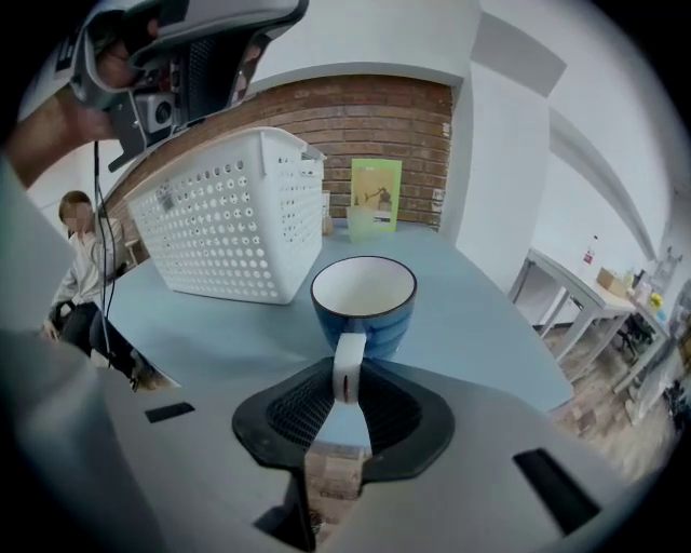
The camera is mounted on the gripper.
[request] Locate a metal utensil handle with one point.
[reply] I'd need a view that shows the metal utensil handle, and this one doesn't.
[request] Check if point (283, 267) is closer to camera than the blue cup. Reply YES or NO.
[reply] NO
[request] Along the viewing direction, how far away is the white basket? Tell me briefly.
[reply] Looks like 0.152 m.
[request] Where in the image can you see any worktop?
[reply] (486, 334)
